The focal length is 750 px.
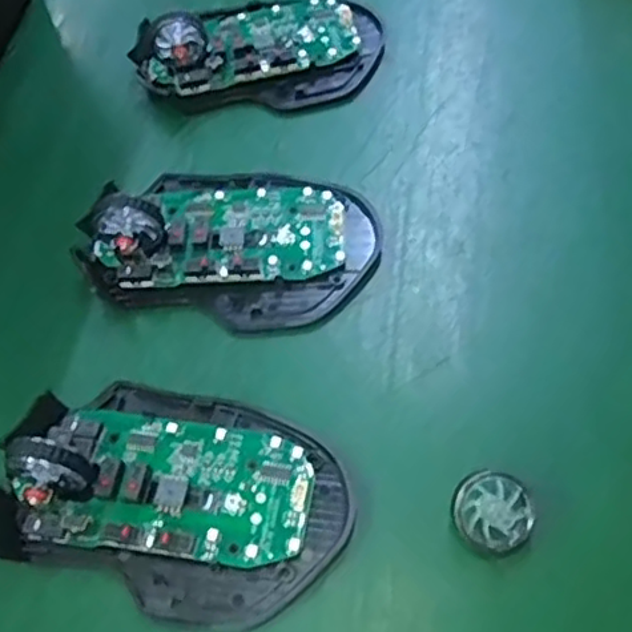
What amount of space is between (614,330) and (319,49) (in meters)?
0.191

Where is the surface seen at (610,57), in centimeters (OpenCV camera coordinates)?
(13.9, -12.2, 35.5)

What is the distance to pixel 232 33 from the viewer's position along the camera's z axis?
366 millimetres

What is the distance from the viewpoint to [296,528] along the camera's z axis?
0.238 metres

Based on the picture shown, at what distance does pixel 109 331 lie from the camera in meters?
0.302

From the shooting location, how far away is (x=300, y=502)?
24.1 cm

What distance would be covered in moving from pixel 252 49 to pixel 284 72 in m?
0.020

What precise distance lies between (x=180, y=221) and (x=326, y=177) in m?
0.067

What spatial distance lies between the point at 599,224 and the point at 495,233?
0.141 ft

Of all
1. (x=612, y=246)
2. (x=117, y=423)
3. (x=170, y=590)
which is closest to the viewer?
(x=170, y=590)

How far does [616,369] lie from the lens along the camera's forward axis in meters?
0.269

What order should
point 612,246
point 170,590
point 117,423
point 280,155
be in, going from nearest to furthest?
point 170,590 < point 117,423 < point 612,246 < point 280,155

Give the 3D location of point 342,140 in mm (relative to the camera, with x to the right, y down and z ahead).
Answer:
(12, -79, 340)

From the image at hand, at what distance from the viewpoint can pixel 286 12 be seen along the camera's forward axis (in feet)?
1.238

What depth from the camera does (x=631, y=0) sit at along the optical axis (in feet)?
1.220

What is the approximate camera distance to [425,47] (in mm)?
373

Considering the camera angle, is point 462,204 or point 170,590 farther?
point 462,204

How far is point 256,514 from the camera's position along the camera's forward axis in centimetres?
24.1

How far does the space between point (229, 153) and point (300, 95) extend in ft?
0.147

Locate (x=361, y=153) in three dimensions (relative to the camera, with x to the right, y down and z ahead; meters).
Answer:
(0.020, -0.072, 0.335)

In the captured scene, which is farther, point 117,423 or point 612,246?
point 612,246

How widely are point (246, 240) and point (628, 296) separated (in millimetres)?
150

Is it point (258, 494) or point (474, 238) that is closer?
point (258, 494)
